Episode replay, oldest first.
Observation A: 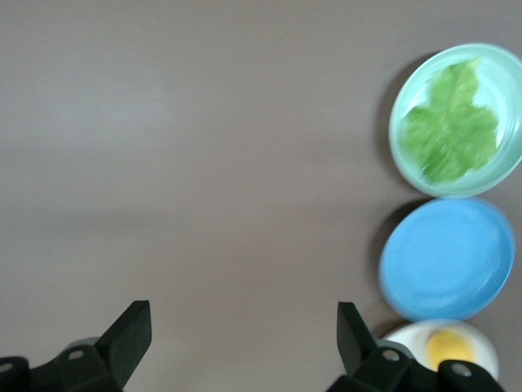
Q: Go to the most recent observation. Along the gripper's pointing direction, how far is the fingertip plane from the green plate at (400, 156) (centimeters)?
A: Approximately 28.2 cm
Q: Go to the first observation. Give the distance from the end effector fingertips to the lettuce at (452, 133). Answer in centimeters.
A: Approximately 41.3 cm
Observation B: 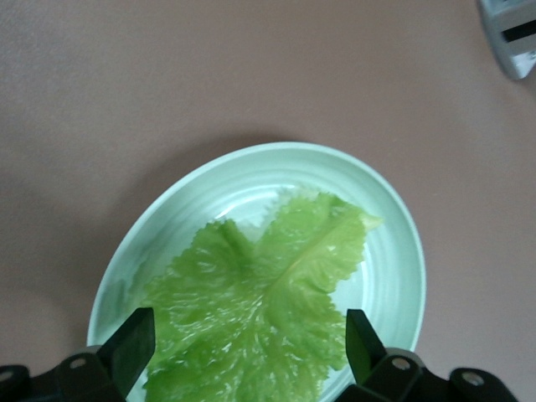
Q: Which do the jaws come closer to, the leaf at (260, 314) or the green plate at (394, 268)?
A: The leaf
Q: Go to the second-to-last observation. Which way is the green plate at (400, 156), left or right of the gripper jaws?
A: Right
